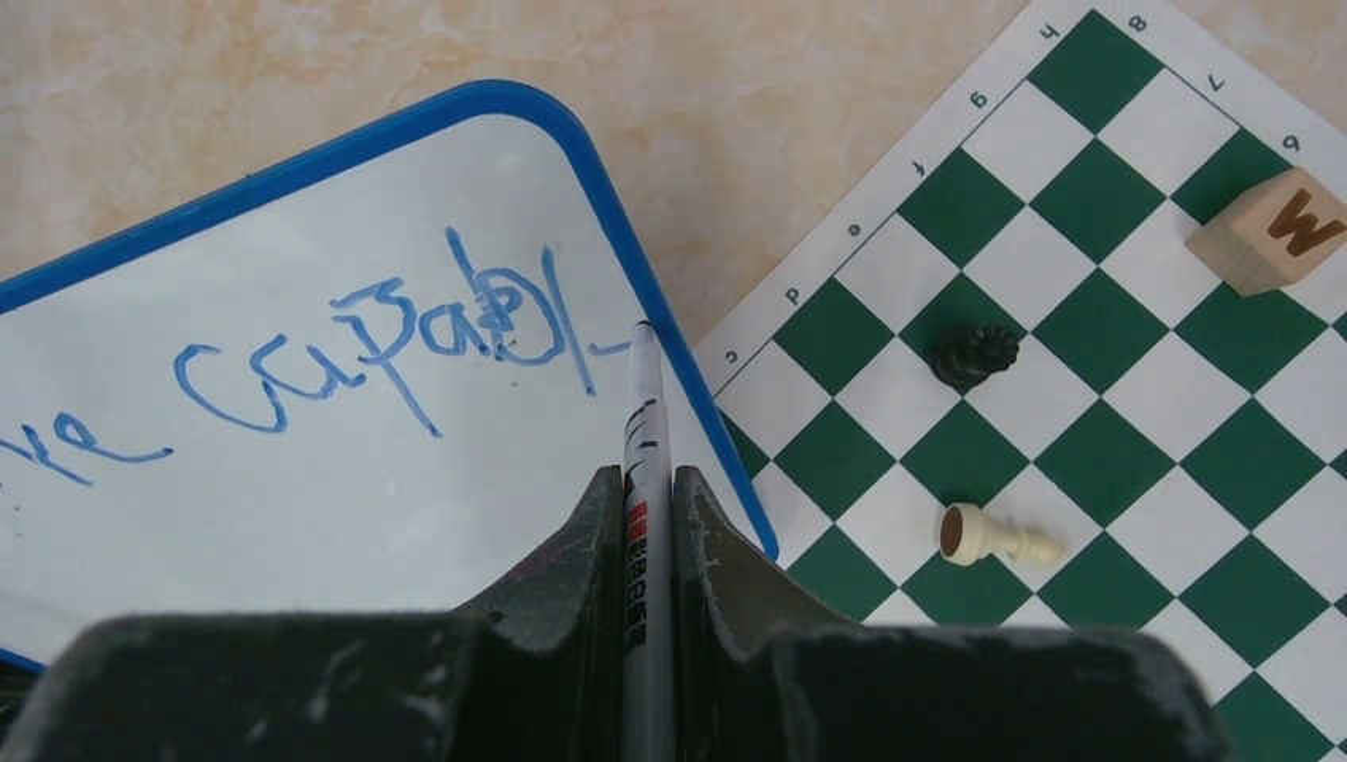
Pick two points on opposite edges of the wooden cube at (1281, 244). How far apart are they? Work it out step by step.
Real size ≈ 3.4 cm
Edge pixels: (1240, 195), (1305, 273)
Size in pixels = √((1305 − 1240)² + (273 − 195)²) = 102 px
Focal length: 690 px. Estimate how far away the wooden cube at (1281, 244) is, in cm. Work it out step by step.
Depth = focal length × real size / size in pixels = 690 × 3.4 / 102 = 23.0 cm
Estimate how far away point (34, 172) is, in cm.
37.7
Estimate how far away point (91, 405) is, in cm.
18.6
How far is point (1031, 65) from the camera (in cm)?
28.0
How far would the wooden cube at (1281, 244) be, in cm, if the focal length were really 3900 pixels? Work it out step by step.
Depth = focal length × real size / size in pixels = 3900 × 3.4 / 102 = 130.0 cm
